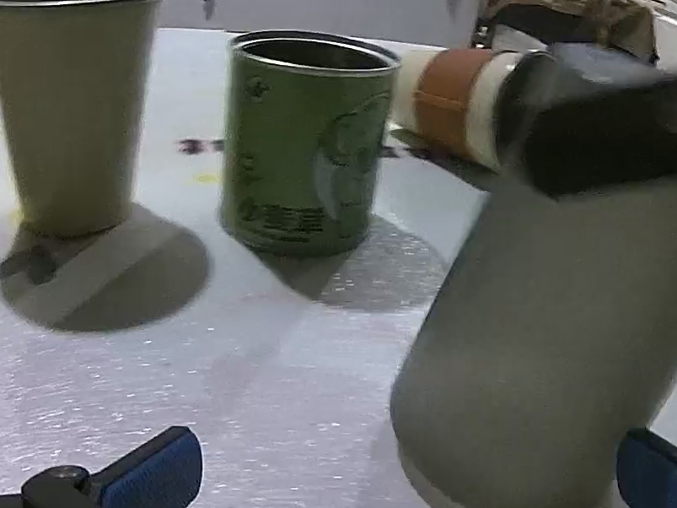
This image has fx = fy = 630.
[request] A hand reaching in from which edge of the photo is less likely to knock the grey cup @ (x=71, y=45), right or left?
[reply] right
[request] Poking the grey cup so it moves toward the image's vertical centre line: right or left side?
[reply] left
